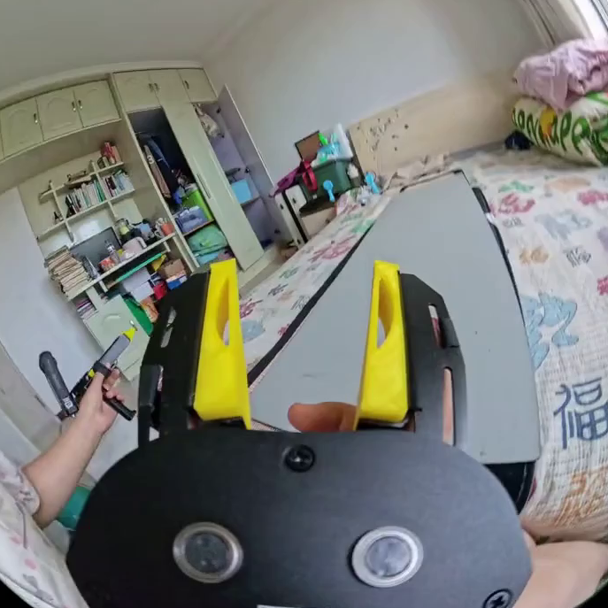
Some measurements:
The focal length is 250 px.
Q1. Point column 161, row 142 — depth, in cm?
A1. 257.8

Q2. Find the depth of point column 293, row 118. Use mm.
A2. 2727

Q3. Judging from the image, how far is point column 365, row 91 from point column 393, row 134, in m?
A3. 0.632

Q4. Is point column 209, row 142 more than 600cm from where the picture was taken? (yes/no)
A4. No

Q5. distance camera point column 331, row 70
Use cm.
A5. 213.8

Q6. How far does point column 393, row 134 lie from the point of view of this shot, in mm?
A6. 2298

